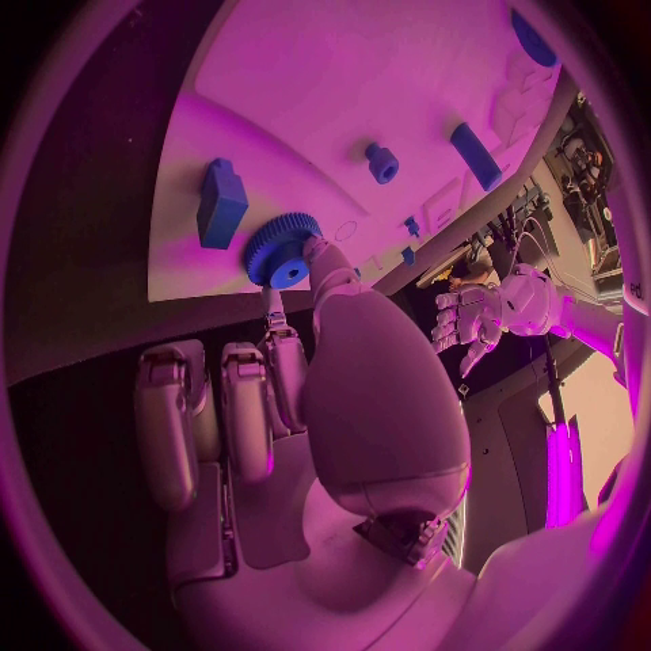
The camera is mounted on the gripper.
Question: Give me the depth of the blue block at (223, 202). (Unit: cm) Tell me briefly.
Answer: The distance from the camera to the blue block at (223, 202) is 5.0 centimetres.

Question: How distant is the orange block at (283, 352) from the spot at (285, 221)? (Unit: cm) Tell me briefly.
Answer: I can't see the orange block here.

